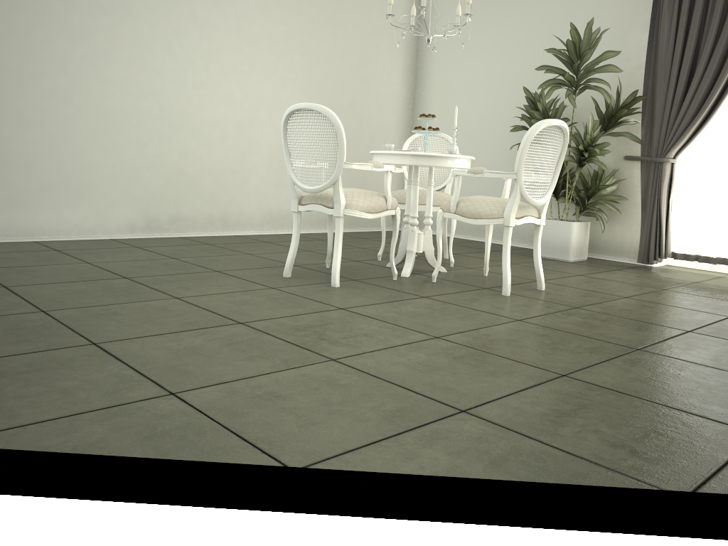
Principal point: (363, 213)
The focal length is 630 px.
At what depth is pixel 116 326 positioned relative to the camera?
2.53 metres

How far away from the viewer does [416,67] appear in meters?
7.62

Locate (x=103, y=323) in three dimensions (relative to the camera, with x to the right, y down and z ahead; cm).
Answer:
(-107, 45, 257)

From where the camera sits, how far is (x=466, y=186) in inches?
279

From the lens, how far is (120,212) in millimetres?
5306

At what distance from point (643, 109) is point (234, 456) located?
5.04 meters

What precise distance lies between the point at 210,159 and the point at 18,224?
5.62ft

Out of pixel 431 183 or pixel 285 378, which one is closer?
pixel 285 378

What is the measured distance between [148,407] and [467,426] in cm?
88

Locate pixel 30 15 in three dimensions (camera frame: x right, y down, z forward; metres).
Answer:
(-2.50, -1.48, 4.70)

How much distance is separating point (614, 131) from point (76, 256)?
15.4 ft

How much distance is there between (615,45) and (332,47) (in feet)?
9.27

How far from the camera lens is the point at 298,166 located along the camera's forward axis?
380 cm

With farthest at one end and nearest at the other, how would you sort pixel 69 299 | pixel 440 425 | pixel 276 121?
pixel 276 121
pixel 69 299
pixel 440 425

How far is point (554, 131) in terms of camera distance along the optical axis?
12.3ft

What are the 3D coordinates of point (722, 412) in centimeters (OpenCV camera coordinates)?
(112, 62, 195)

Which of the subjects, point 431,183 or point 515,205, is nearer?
point 515,205

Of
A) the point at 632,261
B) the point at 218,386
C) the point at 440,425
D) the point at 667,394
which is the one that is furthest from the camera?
the point at 632,261

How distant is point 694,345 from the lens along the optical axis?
278 cm

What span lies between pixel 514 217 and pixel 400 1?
443 centimetres

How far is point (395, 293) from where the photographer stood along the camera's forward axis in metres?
3.60

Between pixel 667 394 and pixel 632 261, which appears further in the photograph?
pixel 632 261

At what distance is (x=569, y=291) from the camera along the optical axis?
13.1 ft
